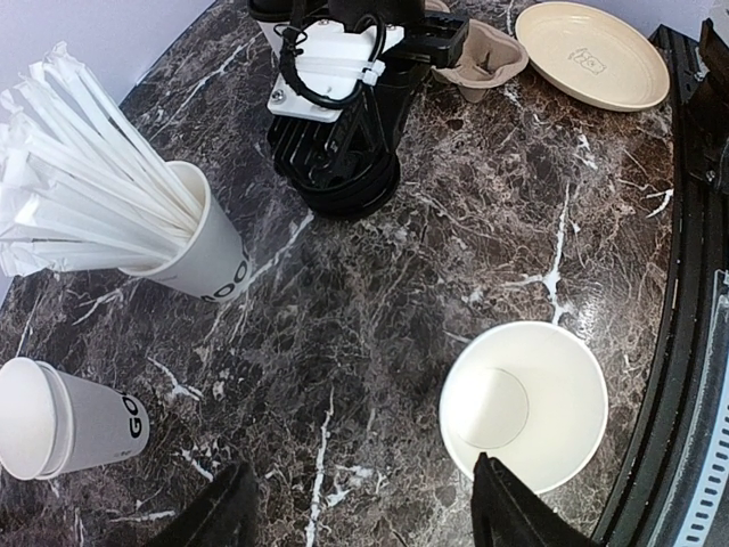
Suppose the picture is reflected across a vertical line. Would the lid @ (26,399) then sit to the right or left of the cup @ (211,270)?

right

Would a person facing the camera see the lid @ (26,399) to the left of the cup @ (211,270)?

no

